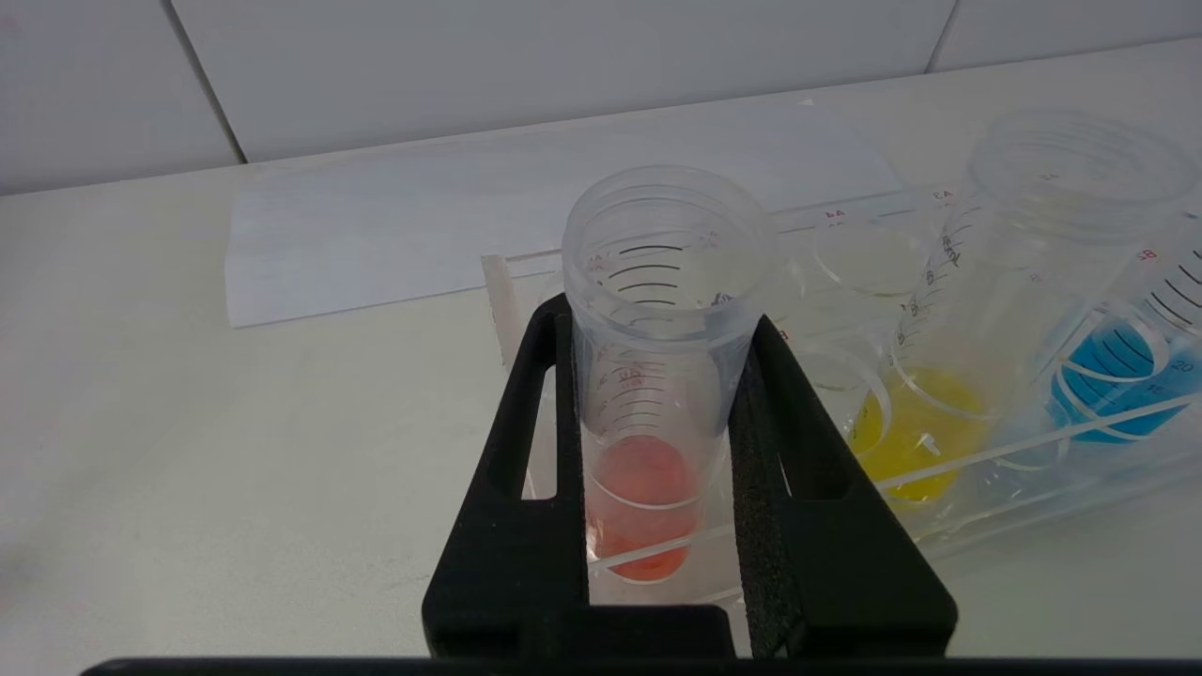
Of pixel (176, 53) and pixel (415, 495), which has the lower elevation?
pixel (415, 495)
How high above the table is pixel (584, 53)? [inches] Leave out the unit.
1.3
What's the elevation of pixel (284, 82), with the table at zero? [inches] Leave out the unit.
1.4
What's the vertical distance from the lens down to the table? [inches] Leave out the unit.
7.1
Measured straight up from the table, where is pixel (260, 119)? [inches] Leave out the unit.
0.8
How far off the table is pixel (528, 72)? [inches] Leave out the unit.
1.0
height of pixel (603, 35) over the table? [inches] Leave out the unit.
1.6
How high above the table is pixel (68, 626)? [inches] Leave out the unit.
0.0
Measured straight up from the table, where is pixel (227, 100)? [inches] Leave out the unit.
1.2
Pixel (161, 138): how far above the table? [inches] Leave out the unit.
0.7
